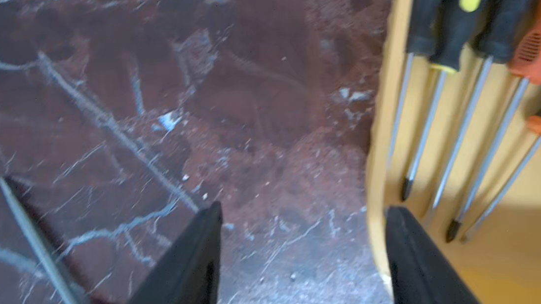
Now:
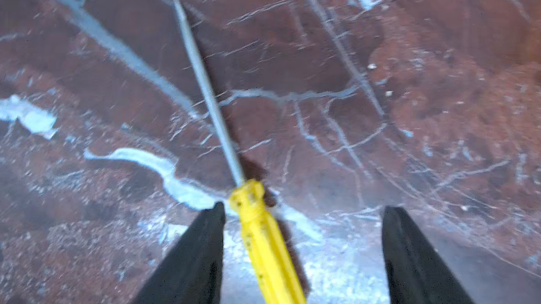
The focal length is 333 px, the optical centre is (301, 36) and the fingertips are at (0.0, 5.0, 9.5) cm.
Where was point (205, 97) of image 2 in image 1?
[39, 256]
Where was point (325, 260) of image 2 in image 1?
out of view
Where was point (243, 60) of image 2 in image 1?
[73, 210]
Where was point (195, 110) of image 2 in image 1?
[39, 269]
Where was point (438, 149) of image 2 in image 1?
[258, 231]
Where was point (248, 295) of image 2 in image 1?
out of view
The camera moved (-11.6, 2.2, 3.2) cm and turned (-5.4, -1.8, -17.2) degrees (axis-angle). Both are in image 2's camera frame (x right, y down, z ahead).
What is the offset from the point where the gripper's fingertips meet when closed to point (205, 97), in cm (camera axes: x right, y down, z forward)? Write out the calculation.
Same point in image 1: (39, 256)
Lens distortion: small
Corrected for the turn = (39, 256) rotated by (5.4, 1.8, 17.2) degrees = (21, 131)
Disparity in x = 21 - 205 = -184 px
Pixels from centre = 21 - 301 = -280 px
Depth = (focal length * move right - pixels from centre * move ahead) / disparity = (333 * (-11.6) - (-280) * 3.2) / (-184) = (-3862.8 - (-896)) / (-184) = -2966.8 / (-184) = 16.1 cm
Right of the camera ~ -4.7 cm
Down from the camera ~ 2.8 cm
From the fingertips = (right, down, depth) - fingertips = (-4.7, 2.8, 16.1) - (0.0, 5.0, 9.5) = (-4.7, -2.2, 6.6) cm
Would closing now pinch that exact spot? no
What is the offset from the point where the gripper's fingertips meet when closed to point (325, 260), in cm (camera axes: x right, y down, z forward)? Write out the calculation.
Same point in image 1: out of view, so can't triangulate
Depth ~ 16.6 cm
Right of the camera ~ 1.2 cm
Down from the camera ~ 10.5 cm
From the fingertips = (right, down, depth) - fingertips = (1.2, 10.5, 16.6) - (0.0, 5.0, 9.5) = (1.2, 5.5, 7.1) cm
Would closing now pinch that exact spot? no
